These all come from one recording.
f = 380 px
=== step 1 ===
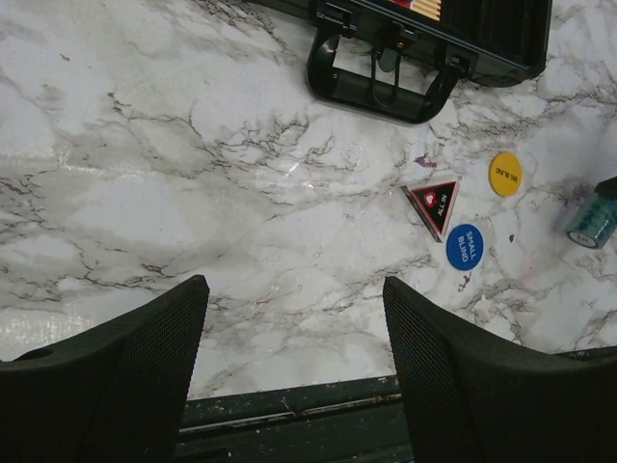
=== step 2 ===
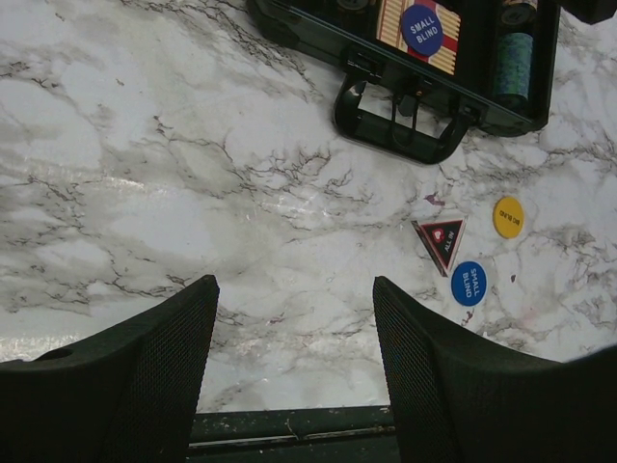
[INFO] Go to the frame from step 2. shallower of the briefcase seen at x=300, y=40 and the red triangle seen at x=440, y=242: the briefcase
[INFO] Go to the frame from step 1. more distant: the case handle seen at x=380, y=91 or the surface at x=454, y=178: the surface at x=454, y=178
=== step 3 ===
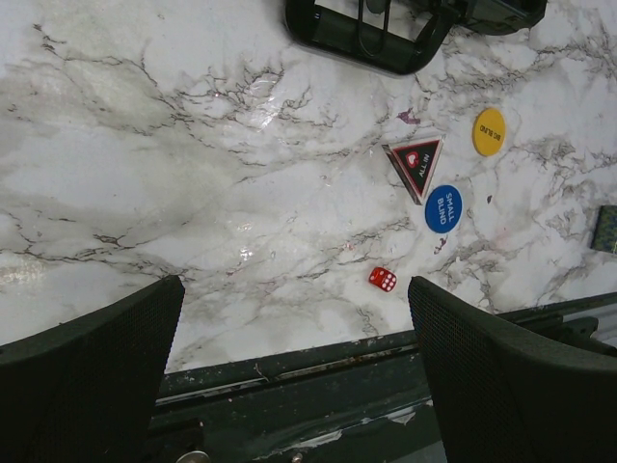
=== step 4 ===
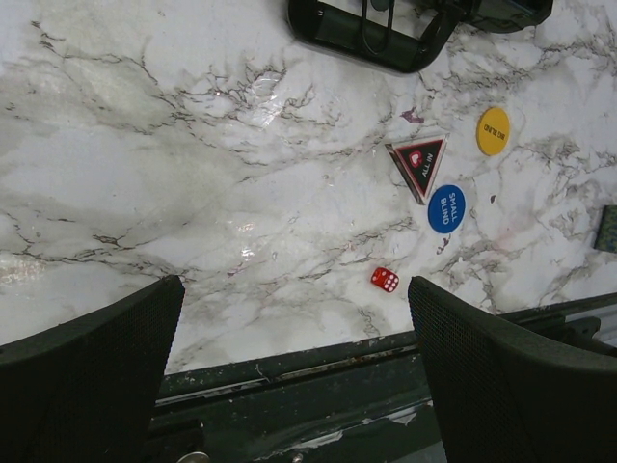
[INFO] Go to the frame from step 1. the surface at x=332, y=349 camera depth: 33.7 centimetres
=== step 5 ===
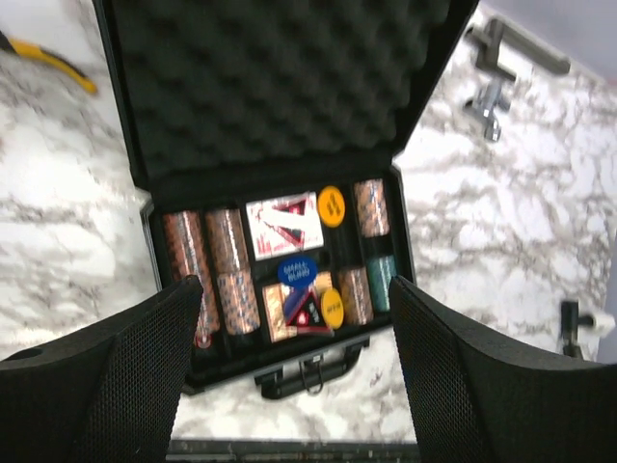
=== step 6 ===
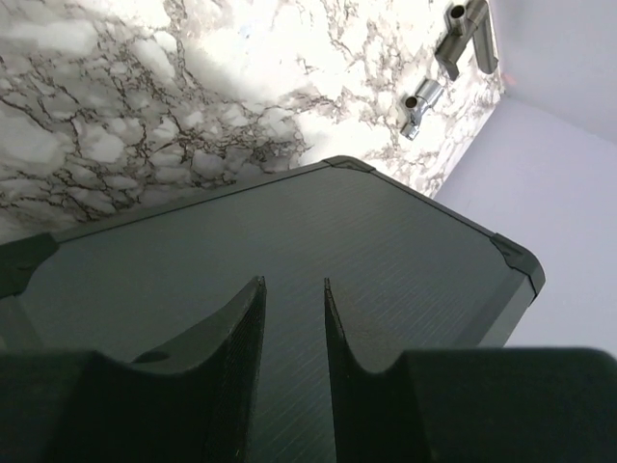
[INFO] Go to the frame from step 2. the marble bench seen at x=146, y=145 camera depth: 28.0 centimetres
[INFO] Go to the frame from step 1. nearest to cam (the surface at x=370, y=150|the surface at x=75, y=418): the surface at x=75, y=418
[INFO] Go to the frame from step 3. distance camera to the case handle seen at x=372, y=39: 28.1 centimetres
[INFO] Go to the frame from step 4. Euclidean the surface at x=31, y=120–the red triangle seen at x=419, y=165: 28.6 centimetres
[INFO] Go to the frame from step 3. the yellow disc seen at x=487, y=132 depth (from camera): 38.9 centimetres
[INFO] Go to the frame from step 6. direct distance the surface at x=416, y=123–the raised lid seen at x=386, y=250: 34.7 centimetres
